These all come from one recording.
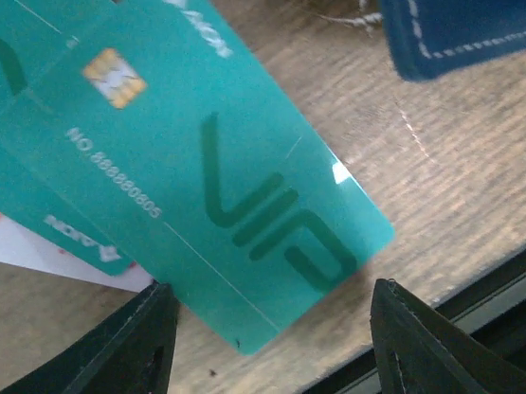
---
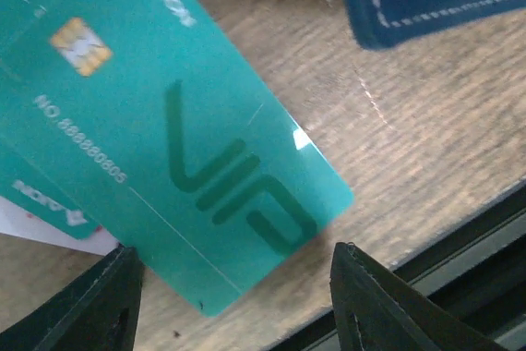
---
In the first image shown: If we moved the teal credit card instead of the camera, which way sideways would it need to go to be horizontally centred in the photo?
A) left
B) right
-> B
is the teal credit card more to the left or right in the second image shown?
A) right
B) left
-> B
